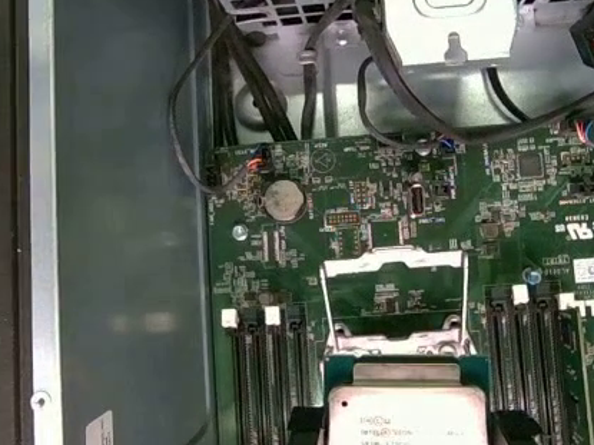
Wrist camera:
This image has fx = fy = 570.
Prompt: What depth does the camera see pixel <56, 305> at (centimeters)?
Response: 14.3 centimeters

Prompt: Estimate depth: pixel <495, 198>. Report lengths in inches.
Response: 10.7 inches

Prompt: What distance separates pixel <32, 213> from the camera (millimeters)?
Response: 144 millimeters

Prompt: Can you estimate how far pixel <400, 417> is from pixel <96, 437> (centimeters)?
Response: 9.3 centimeters

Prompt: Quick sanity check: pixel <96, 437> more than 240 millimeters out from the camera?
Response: No

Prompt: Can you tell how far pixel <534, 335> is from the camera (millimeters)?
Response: 263 millimeters

